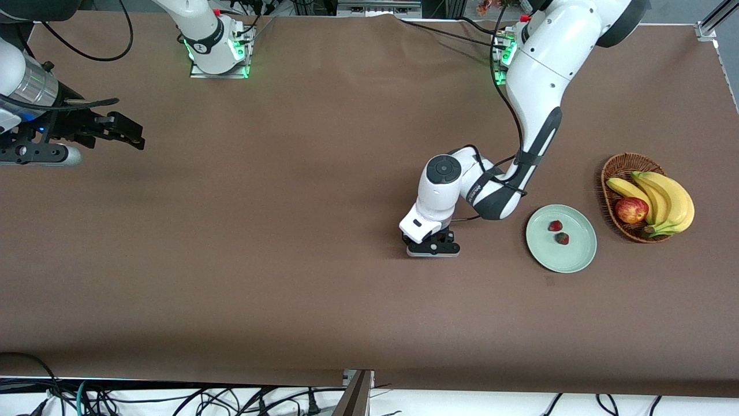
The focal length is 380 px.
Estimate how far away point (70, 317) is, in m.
1.014
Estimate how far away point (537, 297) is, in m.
1.022
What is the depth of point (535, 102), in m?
0.683
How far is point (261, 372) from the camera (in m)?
0.966
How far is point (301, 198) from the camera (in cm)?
112.2
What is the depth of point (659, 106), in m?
1.223
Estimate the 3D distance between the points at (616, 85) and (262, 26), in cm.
121.5
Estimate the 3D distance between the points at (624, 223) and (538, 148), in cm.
56.8
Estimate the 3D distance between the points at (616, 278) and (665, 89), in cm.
68.4
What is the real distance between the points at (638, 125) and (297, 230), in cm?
112.3
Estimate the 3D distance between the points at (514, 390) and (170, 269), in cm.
96.9
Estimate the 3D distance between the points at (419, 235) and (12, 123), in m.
0.692
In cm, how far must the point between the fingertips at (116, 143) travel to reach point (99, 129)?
9.7
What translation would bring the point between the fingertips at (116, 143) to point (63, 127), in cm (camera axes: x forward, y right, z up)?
-13.9, 1.8, 0.0
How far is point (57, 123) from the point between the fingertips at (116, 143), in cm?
15.0
